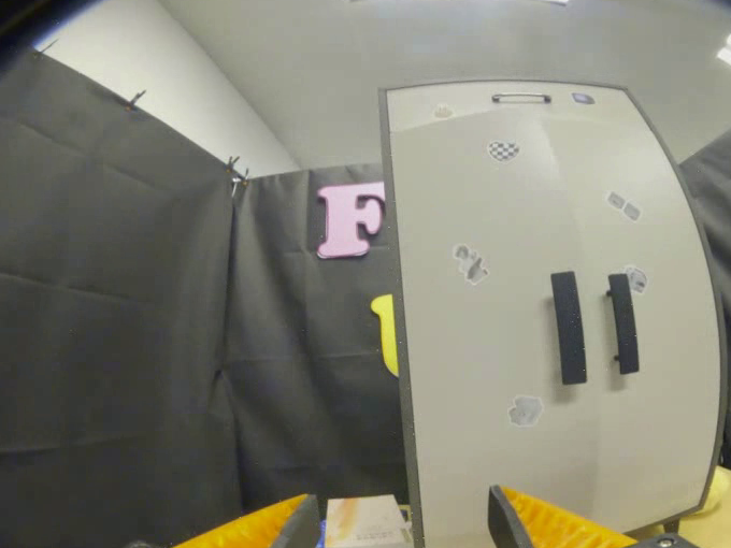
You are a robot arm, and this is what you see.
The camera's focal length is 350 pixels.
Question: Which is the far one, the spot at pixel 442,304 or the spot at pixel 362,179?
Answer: spot at pixel 362,179

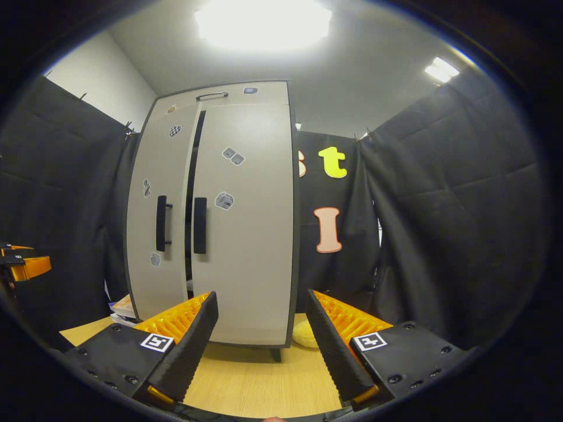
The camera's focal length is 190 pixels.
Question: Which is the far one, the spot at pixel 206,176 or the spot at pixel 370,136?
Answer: spot at pixel 370,136

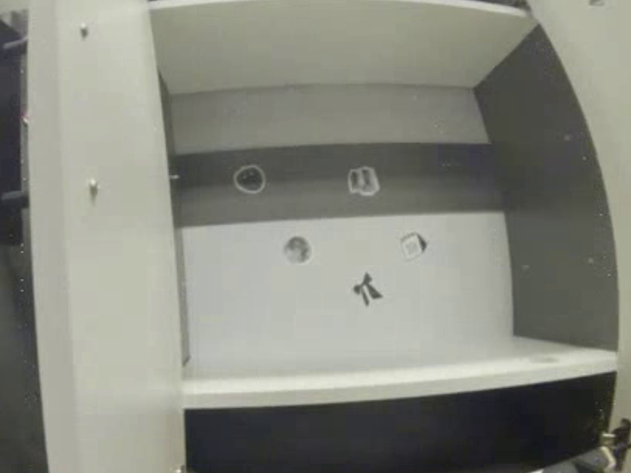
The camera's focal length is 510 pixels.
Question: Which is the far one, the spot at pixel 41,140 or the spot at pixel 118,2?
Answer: spot at pixel 118,2

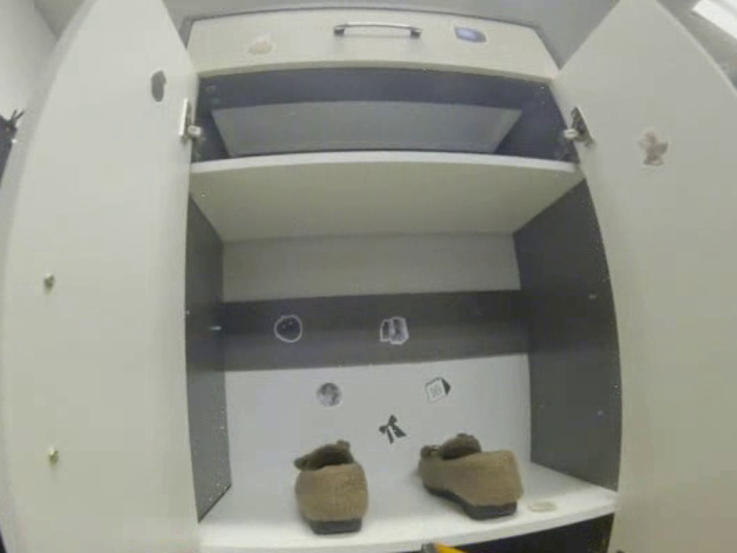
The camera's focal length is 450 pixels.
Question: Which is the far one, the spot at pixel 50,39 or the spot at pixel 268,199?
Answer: spot at pixel 50,39

